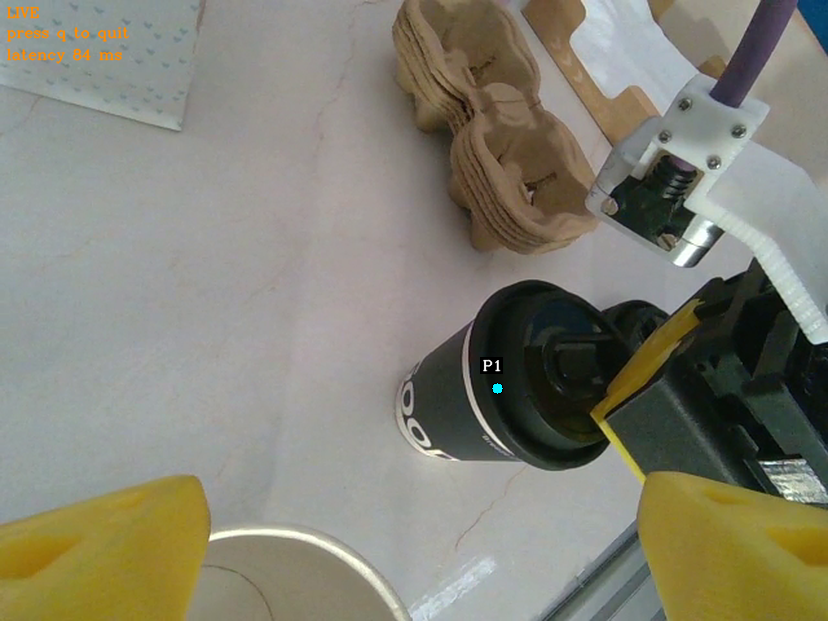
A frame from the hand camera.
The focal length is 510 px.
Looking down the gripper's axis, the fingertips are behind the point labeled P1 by 11.2 cm.
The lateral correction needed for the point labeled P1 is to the right.
